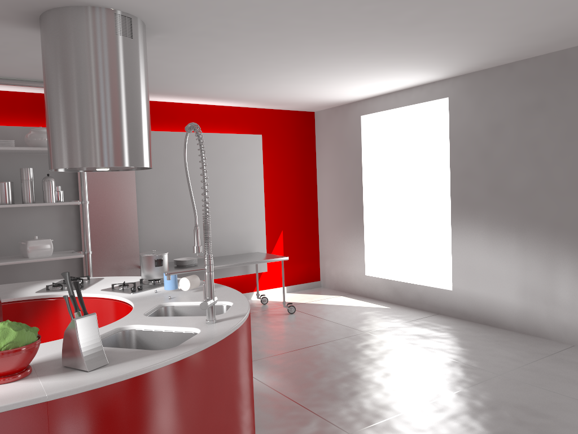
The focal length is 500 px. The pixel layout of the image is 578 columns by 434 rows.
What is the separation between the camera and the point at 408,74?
16.8ft

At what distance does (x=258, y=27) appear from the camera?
11.4ft

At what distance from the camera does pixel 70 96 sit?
2986 millimetres

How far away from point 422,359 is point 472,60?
2.74 meters

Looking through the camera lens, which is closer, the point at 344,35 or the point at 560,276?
the point at 344,35

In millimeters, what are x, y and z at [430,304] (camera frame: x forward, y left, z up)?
(5766, -1635, -1011)

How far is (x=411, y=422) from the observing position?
3108 mm

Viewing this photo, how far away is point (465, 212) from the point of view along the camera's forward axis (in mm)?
5301

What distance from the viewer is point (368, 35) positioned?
3756 millimetres

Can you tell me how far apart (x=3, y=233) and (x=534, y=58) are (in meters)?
5.33

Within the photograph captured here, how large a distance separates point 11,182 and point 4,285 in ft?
4.77

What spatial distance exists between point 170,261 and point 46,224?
1.40m

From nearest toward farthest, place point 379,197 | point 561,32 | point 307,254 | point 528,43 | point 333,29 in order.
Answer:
point 333,29 < point 561,32 < point 528,43 < point 379,197 < point 307,254

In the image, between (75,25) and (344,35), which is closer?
(75,25)

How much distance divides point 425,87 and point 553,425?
3.77 meters

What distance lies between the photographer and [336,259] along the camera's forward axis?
23.5ft

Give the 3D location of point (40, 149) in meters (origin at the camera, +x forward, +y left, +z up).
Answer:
(4.58, 2.27, 0.62)

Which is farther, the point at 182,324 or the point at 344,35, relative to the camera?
the point at 344,35

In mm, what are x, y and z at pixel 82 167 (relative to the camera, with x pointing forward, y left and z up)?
(3114, 1287, 307)

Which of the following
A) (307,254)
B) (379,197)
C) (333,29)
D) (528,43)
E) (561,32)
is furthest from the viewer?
(307,254)

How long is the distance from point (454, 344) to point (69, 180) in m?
4.18

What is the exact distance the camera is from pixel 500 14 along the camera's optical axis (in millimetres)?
3385

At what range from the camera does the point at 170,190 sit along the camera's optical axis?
5.87m
